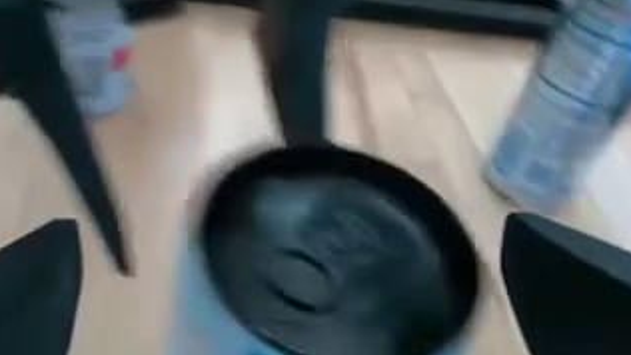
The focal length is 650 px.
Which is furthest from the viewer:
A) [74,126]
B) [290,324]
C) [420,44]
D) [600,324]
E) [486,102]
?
[420,44]

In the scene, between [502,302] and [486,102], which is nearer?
[502,302]

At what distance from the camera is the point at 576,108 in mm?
360

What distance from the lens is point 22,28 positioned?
150 mm

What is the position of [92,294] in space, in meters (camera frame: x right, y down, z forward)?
(-0.100, 0.052, 0.281)

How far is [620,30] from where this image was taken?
33.2 cm

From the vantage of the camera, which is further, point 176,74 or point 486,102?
point 486,102

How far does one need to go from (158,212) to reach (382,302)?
225mm

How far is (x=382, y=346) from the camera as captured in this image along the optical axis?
11.4 cm

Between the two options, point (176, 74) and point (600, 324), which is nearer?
point (600, 324)

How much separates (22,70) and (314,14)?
0.266 feet

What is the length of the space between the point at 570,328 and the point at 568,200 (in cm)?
34.1

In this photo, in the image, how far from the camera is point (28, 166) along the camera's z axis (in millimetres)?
325

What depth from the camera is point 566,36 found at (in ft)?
1.141

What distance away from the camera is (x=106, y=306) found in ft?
0.912

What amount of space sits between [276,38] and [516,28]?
1.378 feet

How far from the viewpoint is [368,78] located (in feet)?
1.540

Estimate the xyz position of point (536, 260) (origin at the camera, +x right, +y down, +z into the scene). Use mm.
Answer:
(32, 12, 101)

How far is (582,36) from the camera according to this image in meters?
0.342

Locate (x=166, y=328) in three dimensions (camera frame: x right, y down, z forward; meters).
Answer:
(-0.065, 0.065, 0.279)

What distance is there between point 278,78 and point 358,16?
355 millimetres

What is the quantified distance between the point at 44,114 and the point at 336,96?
29.9cm

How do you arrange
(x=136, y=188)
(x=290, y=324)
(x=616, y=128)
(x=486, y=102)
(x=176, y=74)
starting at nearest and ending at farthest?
(x=290, y=324) < (x=136, y=188) < (x=616, y=128) < (x=176, y=74) < (x=486, y=102)
